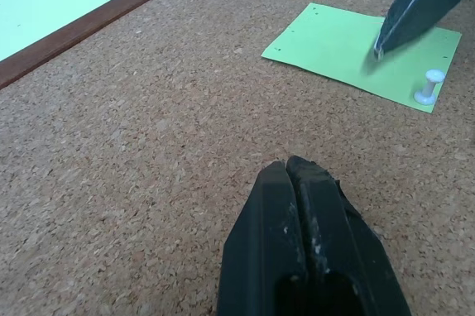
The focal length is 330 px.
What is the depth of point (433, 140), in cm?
11.3
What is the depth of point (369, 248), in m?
0.07
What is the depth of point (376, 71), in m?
0.14
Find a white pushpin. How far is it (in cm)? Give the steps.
Position in the image: (425, 96)
Edge pixels: (422, 103), (439, 69)
Span in pixels = sqrt((439 - 422)**2 + (103 - 69)**2) = 38 px
Actual span ~ 1.4 cm
Distance from the camera = focal length * actual span / span in pixels = 330 * 1.4 / 38 = 12.2 cm
